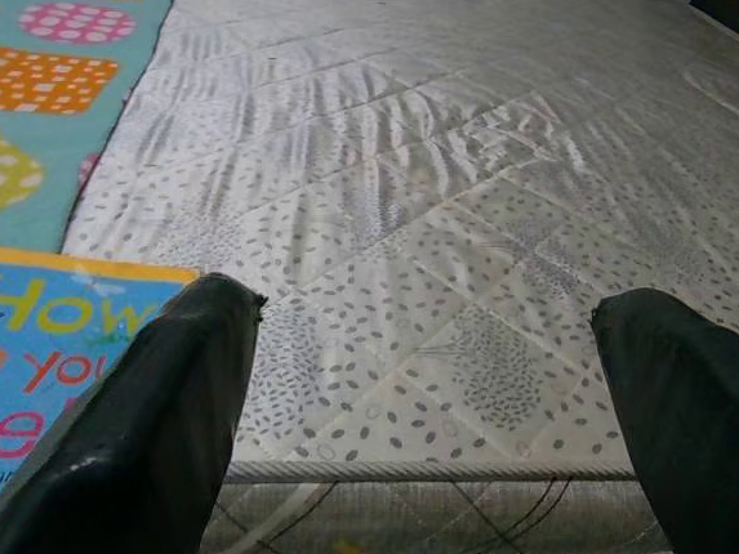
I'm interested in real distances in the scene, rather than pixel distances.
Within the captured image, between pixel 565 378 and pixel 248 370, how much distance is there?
0.321m

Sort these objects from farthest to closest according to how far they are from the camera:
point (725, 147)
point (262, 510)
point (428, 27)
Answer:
1. point (428, 27)
2. point (725, 147)
3. point (262, 510)

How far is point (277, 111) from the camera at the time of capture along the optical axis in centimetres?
58.7

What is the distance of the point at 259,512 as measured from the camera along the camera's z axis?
284mm

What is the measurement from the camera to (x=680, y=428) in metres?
0.074

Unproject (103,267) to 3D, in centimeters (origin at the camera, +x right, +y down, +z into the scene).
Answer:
(-18.7, -0.7, 37.3)

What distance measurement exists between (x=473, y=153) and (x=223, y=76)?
1.014 feet

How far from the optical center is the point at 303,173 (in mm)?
505

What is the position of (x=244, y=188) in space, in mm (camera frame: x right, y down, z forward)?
(-112, -79, 473)

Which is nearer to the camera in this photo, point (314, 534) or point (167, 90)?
point (314, 534)

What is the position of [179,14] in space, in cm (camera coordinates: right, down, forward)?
(-26.5, -36.7, 74.0)

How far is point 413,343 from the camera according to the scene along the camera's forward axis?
0.371 metres

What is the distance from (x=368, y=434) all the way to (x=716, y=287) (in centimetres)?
37.4

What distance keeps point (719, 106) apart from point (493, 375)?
80.5cm

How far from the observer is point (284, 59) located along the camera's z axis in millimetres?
690

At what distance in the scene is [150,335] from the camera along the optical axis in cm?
7.3

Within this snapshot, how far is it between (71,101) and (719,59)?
47.64 inches

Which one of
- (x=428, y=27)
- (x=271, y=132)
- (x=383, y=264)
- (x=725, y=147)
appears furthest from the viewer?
(x=428, y=27)

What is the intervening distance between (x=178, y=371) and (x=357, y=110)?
0.592 meters

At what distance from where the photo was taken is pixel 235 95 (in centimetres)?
59.6

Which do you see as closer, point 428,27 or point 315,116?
point 315,116

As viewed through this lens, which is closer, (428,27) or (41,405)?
(41,405)

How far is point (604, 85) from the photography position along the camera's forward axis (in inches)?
32.67
